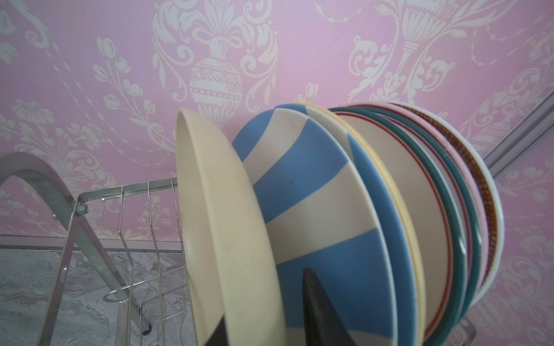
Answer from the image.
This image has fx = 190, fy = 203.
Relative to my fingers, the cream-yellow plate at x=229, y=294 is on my left.
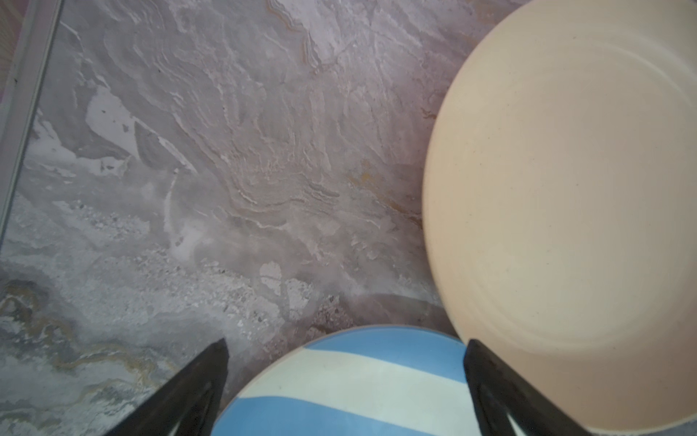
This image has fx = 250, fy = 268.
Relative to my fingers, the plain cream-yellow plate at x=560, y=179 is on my right.
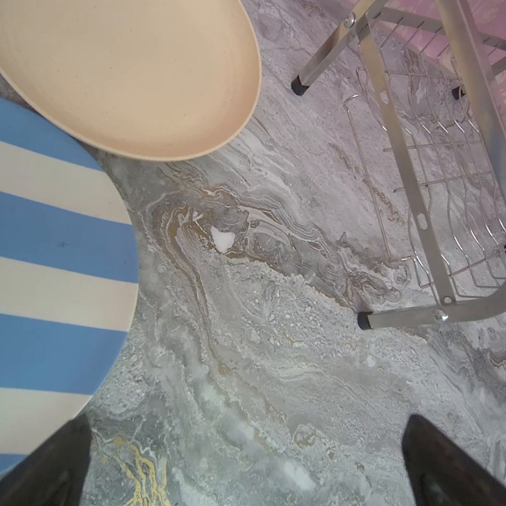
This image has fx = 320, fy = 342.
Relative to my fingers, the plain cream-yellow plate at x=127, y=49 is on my left.
